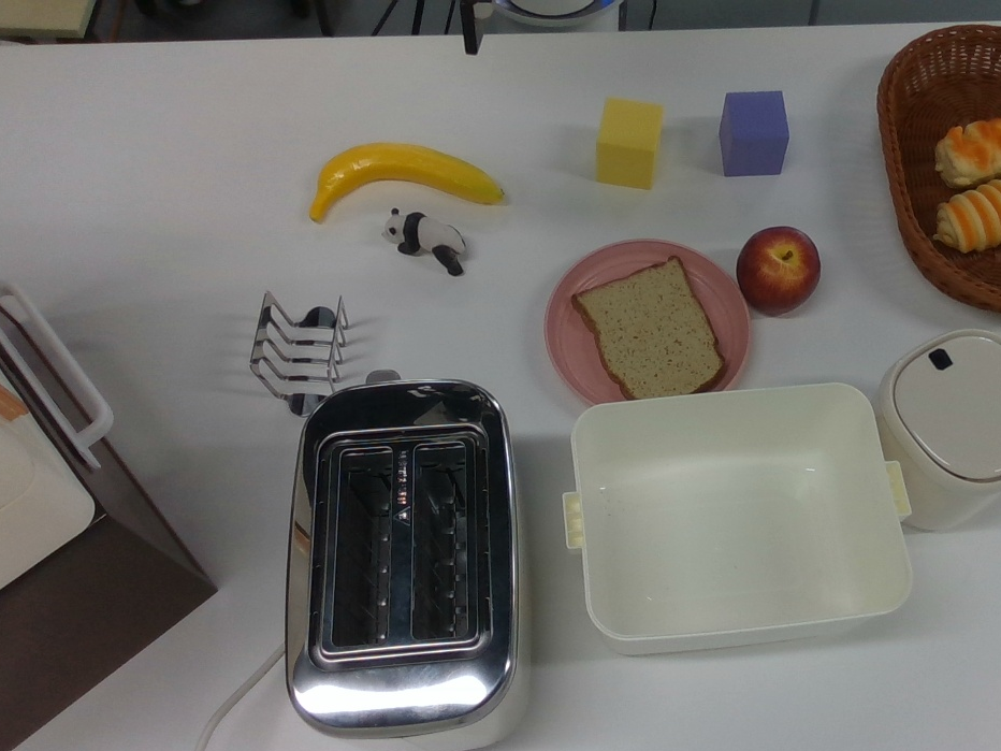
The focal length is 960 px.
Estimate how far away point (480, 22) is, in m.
0.589
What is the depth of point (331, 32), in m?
0.608
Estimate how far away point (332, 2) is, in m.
0.602
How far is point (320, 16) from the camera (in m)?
0.597
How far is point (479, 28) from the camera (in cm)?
59.3
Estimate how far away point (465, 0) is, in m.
0.572
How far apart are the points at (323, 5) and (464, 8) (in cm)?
9.0
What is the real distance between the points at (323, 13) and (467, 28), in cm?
9.1
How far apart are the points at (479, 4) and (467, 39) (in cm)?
2.4
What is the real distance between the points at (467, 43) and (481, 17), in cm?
2.0
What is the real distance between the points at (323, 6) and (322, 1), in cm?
0.4
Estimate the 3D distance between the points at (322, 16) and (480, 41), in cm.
9.9
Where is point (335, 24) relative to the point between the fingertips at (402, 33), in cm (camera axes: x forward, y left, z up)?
-0.1, 4.2, 0.6
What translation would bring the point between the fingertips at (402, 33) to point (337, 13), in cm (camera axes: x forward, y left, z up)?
-0.1, 4.1, 1.3
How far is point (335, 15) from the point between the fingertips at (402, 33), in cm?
4.3
